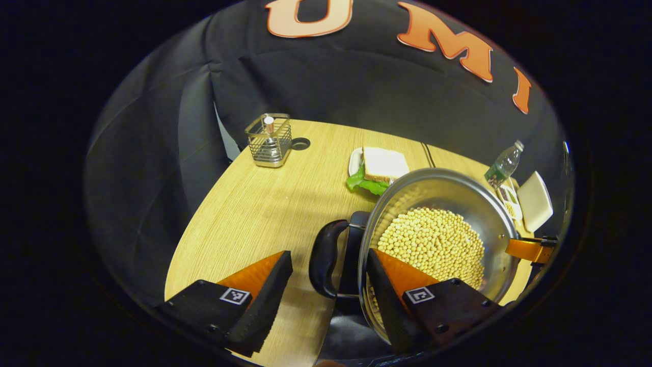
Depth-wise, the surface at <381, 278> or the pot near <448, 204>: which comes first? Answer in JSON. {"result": "surface at <381, 278>"}
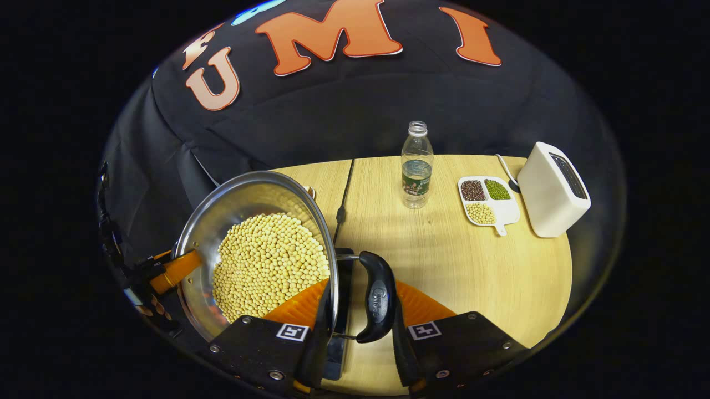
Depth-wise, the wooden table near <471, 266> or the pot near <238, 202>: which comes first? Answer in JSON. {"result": "pot"}
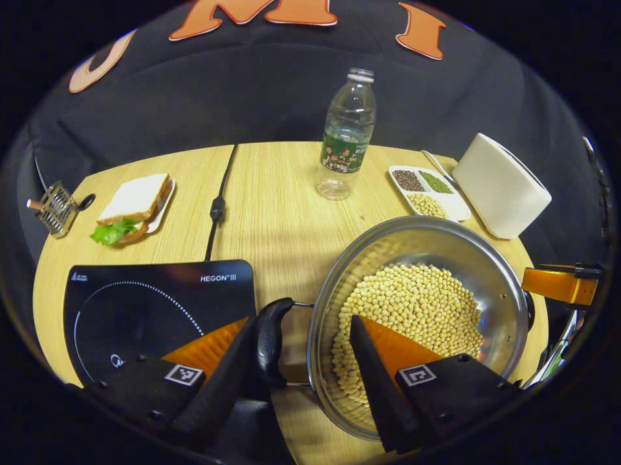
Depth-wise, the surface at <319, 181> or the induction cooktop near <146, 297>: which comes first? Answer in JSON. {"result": "induction cooktop near <146, 297>"}
